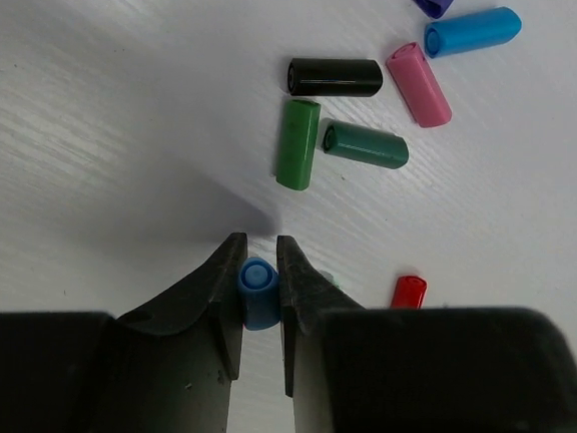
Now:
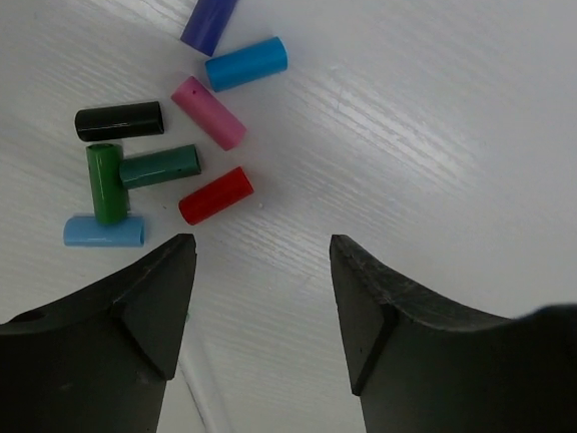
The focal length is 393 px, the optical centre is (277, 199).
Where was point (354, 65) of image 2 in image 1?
[558, 48]
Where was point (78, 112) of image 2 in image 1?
[293, 60]
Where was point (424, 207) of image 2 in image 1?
[575, 203]
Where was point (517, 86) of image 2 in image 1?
out of view
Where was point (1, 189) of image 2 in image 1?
[180, 141]
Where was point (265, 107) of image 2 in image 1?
[468, 82]
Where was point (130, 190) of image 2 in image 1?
[315, 156]
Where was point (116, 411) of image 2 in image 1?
on the gripper
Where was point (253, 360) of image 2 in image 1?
hidden
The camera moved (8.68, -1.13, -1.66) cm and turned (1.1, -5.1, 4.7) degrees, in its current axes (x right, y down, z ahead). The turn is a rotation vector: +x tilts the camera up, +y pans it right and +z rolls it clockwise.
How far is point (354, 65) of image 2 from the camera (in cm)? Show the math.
In image 1: (558, 48)
Lens distortion: small
Corrected for the turn = (558, 48) rotated by (-1.1, 5.1, -4.7) degrees = (598, 21)
Parallax in x = 598 - 354 = 244 px
Pixels from centre = 598 - 277 = 321 px
Depth = (focal length * move right - pixels from centre * move ahead) / parallax = (393 * 8.68 - 321 * (-1.66)) / 244 = (3411.24 - (-532.86)) / 244 = 3944.1 / 244 = 16.2 cm
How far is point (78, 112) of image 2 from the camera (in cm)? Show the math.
In image 1: (293, 60)
Lens distortion: small
Corrected for the turn = (293, 60) rotated by (-1.1, 5.1, -4.7) degrees = (317, 65)
Parallax in x = 317 - 78 = 239 px
Pixels from centre = 317 - 277 = 40 px
Depth = (focal length * move right - pixels from centre * move ahead) / parallax = (393 * 8.68 - 40 * (-1.66)) / 239 = (3411.24 - (-66.4)) / 239 = 3477.64 / 239 = 14.6 cm
